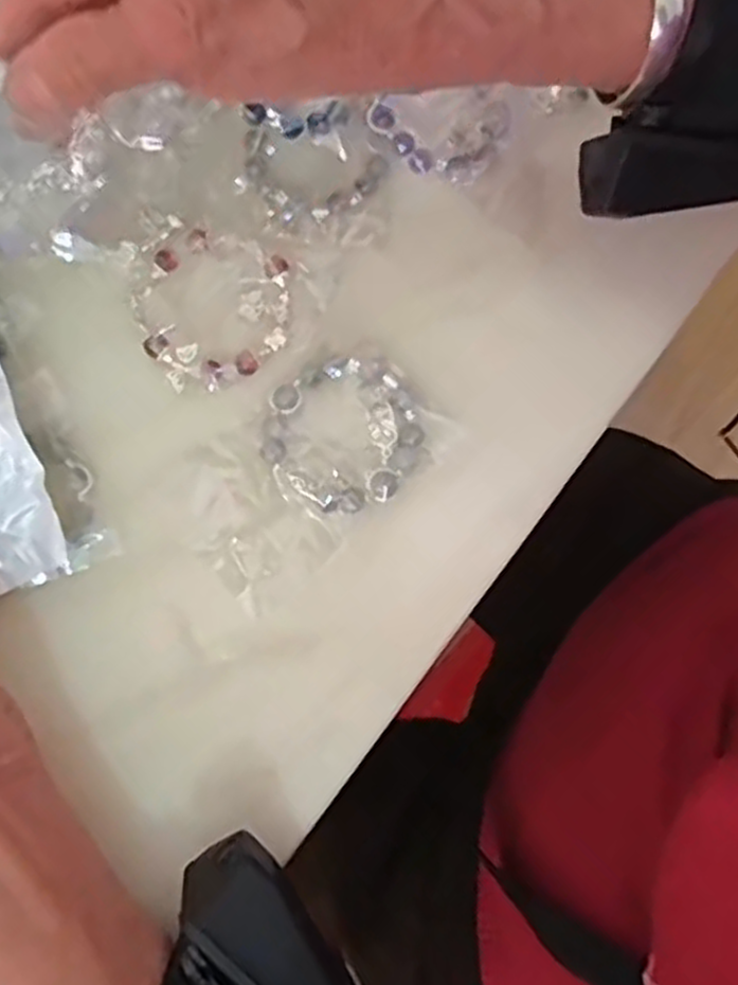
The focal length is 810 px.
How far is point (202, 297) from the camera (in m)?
0.317
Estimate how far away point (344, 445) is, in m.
0.308
